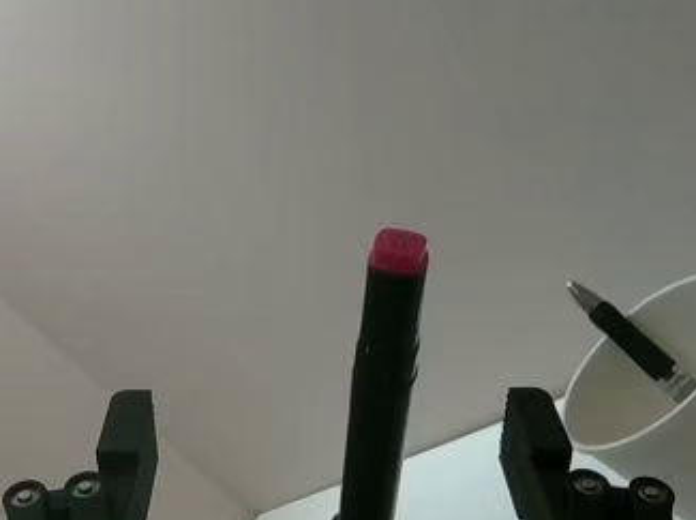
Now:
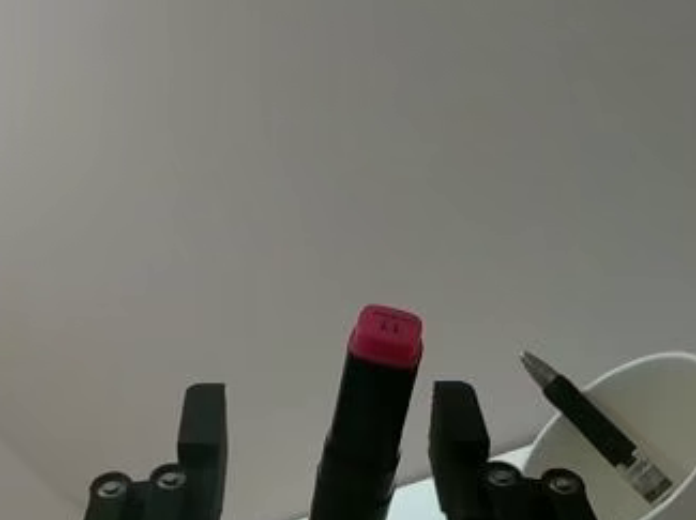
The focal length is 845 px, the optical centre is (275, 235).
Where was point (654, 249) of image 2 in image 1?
out of view
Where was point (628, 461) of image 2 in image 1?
[667, 375]
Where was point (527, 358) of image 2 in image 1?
[574, 287]
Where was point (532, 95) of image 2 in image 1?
[579, 43]
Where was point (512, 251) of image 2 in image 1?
[573, 194]
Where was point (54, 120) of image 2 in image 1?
[143, 99]
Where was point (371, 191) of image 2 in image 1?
[436, 145]
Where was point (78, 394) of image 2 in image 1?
[181, 353]
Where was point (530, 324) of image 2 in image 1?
[595, 262]
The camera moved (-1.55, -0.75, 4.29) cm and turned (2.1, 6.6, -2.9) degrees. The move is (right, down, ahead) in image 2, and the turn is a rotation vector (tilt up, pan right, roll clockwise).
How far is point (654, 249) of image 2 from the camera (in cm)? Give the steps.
In image 1: out of view, so can't triangulate
Depth ≈ 44.1 cm
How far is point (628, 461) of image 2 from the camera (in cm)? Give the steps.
In image 1: (667, 375)
Lens distortion: small
Without the rotation = (667, 375) rotated by (-2.1, -6.6, 2.9) degrees = (549, 417)
Parallax in x = 549 - 628 = -79 px
Pixels from centre = 549 - 275 = 274 px
Depth = (focal length * move right - pixels from centre * move ahead) / parallax = (845 * (-1.55) - 274 * 4.29) / (-79) = (-1309.75 - 1175.46) / (-79) = -2485.21 / (-79) = 31.5 cm
